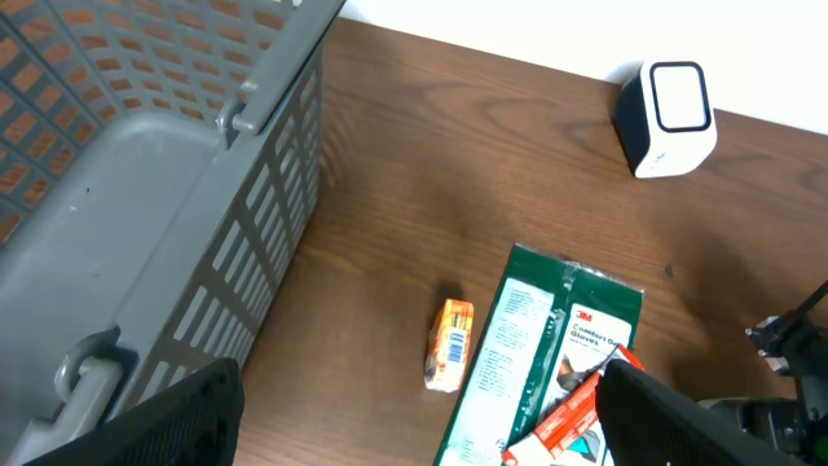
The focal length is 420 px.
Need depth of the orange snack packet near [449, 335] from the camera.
36.4 cm

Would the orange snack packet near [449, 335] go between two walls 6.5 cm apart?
yes

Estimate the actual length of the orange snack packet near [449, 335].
7.6 cm

